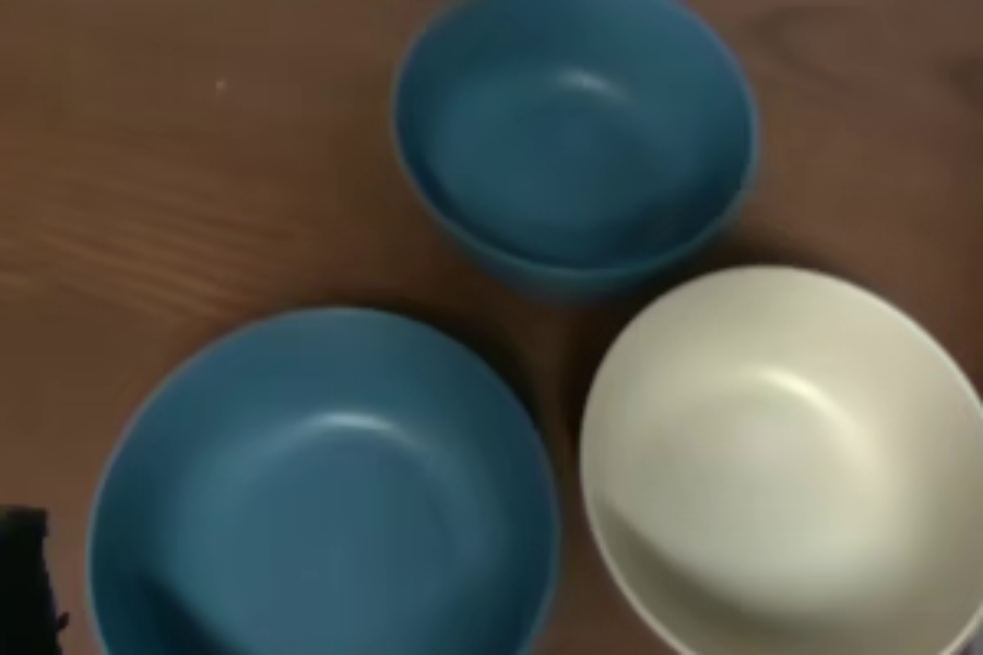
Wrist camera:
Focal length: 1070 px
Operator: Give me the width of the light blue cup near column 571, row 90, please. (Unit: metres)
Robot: Probably around 0.160 m.
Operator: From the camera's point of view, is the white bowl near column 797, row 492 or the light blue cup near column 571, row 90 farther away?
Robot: The more distant is the light blue cup.
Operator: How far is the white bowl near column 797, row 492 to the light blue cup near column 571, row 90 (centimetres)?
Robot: roughly 23.0 cm
